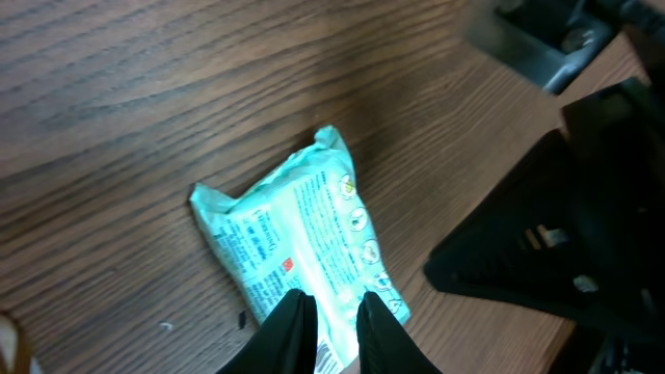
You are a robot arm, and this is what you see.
Estimate depth: the surface at (521, 264). Answer in millimeters. Reply in plain English. -> It's 133 millimeters away.
The surface at (447, 177) to the surface at (231, 158), how far, in millimeters? Reply in plain English. -> Just about 153 millimeters.
Can you tell how far the surface at (447, 177) is from the camera, in millimeters? Reply in plain English. -> That's 241 millimeters.
